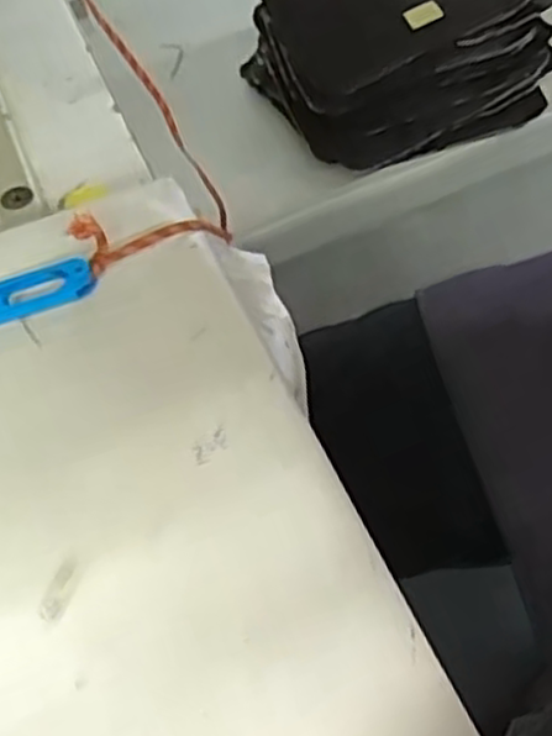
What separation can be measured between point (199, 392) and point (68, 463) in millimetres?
55

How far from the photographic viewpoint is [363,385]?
499mm

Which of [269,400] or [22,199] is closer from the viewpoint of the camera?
[269,400]

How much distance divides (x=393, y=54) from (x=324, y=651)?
1.609 feet

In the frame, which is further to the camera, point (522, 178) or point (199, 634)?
point (522, 178)

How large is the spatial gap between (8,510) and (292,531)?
0.106m

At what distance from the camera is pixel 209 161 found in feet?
2.523

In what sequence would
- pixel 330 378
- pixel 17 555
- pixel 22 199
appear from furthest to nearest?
pixel 330 378 → pixel 22 199 → pixel 17 555

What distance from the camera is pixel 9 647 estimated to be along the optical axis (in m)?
0.309

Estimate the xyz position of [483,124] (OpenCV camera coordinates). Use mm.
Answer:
(177, -209, 709)

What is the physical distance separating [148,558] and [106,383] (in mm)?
77

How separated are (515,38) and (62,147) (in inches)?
15.02

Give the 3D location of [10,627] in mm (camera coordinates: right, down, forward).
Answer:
(-87, 87, 313)

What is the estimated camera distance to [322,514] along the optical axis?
12.32 inches

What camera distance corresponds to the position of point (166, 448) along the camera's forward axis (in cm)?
34.0

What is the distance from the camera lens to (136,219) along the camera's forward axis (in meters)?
0.405

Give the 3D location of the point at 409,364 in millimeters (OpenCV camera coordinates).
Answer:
(79, -2, 502)

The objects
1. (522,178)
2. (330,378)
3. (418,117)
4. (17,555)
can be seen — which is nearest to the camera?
(17,555)

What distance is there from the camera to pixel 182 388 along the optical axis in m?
0.352

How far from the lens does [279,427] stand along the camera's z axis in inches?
13.19

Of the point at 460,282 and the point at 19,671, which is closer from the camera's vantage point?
the point at 19,671

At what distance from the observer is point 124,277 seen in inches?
14.97

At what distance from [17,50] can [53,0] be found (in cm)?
4.3
